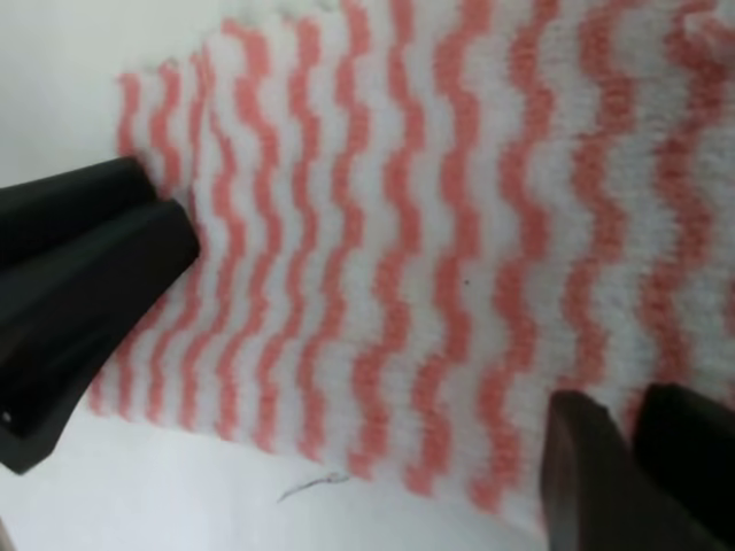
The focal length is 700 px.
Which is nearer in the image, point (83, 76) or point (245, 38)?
point (245, 38)

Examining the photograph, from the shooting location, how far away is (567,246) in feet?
0.433

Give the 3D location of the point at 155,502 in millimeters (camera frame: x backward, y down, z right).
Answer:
(-216, 63, -61)

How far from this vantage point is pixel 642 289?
0.124 metres

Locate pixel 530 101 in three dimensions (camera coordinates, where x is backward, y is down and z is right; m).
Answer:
(-0.134, -0.037, 0.033)

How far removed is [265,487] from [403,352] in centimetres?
6.5

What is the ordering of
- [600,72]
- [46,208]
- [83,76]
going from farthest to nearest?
[83,76] → [46,208] → [600,72]

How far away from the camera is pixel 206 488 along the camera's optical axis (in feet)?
0.664

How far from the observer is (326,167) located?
162mm

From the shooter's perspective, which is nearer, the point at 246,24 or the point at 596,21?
the point at 596,21

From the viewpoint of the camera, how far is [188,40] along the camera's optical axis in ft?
0.654

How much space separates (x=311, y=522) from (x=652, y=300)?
0.103 m

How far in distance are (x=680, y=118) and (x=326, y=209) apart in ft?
0.249

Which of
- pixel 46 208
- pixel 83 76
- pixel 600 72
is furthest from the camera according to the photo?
pixel 83 76

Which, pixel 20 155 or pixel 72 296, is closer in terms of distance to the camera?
pixel 72 296

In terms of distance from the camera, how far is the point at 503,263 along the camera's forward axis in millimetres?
140

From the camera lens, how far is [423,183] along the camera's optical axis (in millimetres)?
148

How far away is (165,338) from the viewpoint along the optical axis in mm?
190

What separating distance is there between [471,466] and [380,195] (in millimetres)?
61

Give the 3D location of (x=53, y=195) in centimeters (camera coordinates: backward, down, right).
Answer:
(-17.0, -2.4, -7.3)

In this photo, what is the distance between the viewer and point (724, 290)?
11.8cm

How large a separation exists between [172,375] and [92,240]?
0.041 m
